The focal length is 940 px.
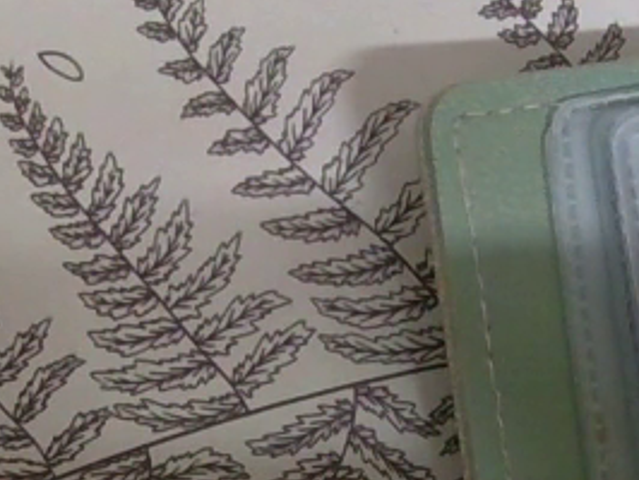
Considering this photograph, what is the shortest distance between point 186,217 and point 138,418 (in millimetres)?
22

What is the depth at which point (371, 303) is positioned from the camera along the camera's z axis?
102 millimetres

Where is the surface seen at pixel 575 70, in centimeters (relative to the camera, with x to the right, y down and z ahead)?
(2.8, -1.8, 10.3)

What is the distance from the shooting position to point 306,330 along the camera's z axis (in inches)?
3.99

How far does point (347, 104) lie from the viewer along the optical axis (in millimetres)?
103

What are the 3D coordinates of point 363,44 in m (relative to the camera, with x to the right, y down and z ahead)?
(0.005, -0.022, 0.104)

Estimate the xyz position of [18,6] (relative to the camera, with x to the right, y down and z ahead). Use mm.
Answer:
(-33, -25, 99)

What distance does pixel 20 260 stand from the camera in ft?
0.320

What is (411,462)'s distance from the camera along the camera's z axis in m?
0.102

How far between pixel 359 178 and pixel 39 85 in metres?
0.036

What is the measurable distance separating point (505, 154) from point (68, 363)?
0.168 ft

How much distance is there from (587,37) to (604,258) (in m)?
0.027

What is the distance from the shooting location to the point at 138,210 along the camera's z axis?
0.327ft

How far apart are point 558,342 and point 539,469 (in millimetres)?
13

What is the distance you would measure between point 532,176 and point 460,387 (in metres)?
0.024

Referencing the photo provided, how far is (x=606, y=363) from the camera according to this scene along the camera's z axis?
0.096 metres

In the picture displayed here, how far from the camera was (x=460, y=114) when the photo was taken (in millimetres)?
101

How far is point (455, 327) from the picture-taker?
99 millimetres
